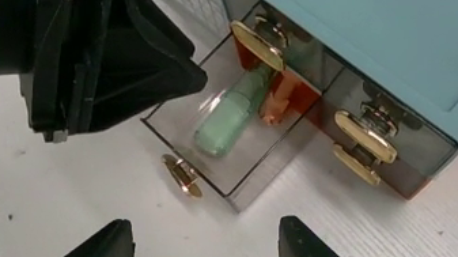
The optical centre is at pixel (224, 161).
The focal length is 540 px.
<question>Find x, y, z, in millimeters, such that the gold drawer handle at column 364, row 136 is at the fingertip point plus (x, y, z) along the camera axes x right, y down, z forward.</question>
<answer>80, -33, 137</answer>
